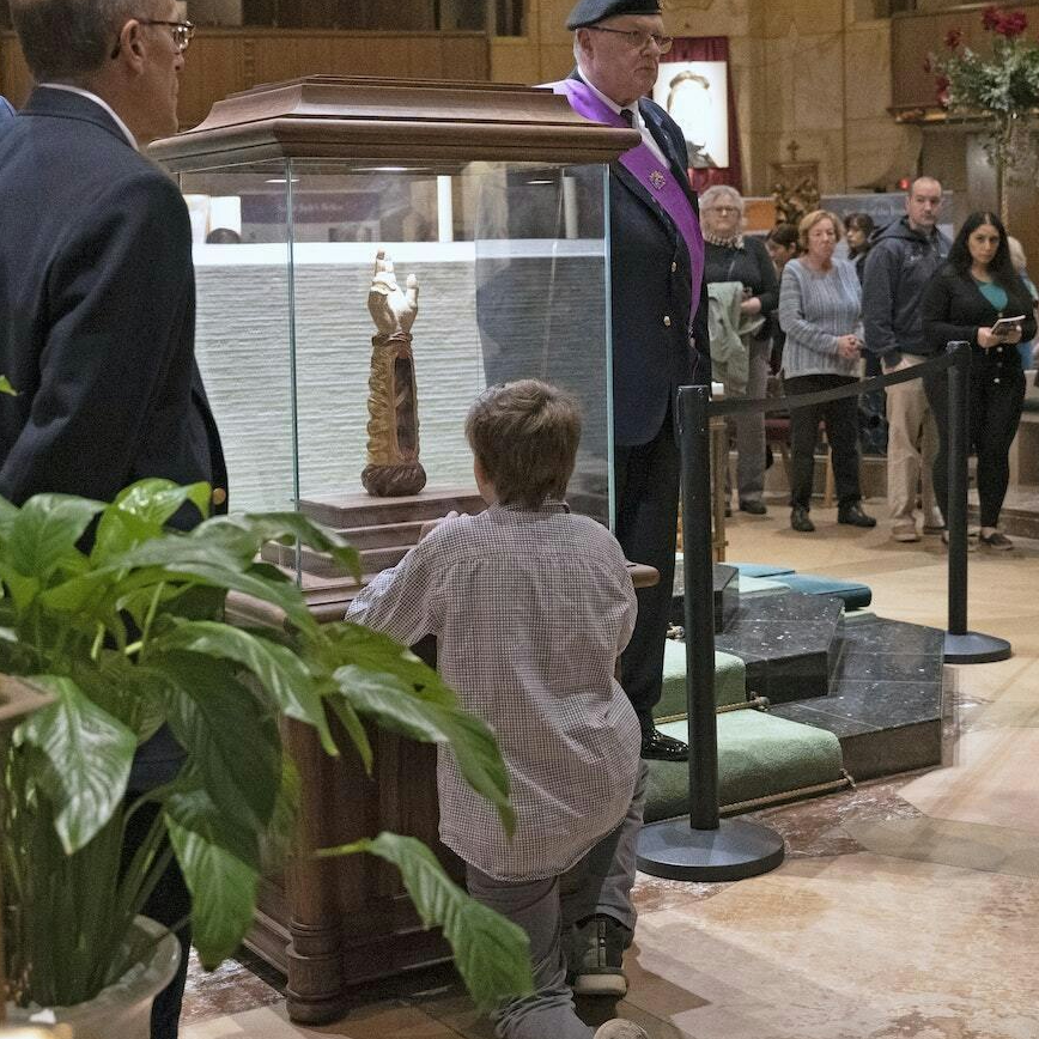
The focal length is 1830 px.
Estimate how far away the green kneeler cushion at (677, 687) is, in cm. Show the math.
Opposite edges: (662, 683), (745, 683)
Real size ≈ 21.1 cm
Size in pixels = 745 − 662 = 83 px
Depth = focal length × real size ÷ size in pixels = 1830 × 21.1 ÷ 83 = 465.2 cm
